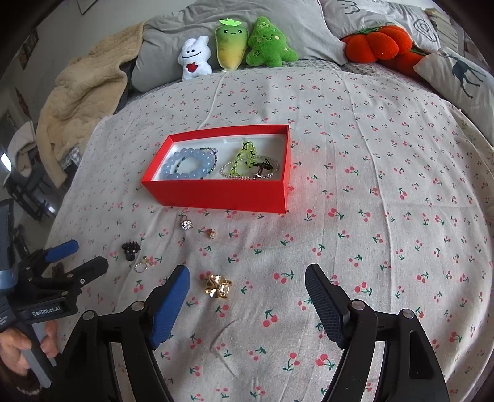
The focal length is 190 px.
The Euclidean distance from the small gold stud at (211, 233) to the black clip at (130, 249) measures 11 cm.
Weighing the gold flower brooch against the black clip for camera distance, the nearer is the gold flower brooch.
The real-world distance between the gold flower brooch at (218, 286) and the red box at (222, 195) is approximately 10 cm.
